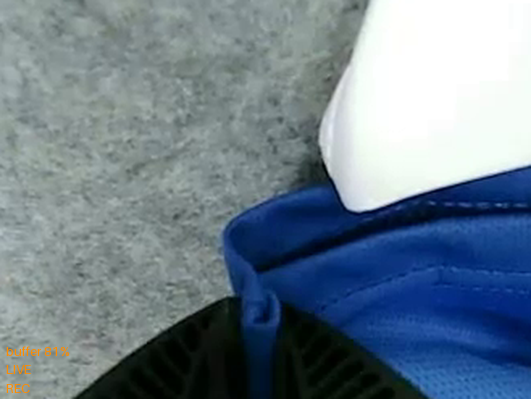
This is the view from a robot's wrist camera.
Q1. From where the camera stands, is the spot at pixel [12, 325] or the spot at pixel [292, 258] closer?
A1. Going with the spot at pixel [292, 258].

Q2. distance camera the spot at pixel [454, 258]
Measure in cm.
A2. Estimated at 14.1 centimetres.

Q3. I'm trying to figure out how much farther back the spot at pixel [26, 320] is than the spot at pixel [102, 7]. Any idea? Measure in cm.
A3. I'd say 4.7 centimetres.

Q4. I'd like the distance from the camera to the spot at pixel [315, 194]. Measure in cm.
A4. 13.7 centimetres, roughly.

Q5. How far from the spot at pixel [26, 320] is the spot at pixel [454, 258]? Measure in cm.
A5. Roughly 9.4 centimetres.

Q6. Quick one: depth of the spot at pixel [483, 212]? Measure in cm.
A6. It's 13.7 centimetres away.

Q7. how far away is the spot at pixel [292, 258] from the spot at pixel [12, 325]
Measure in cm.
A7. Straight line: 6.8 centimetres.

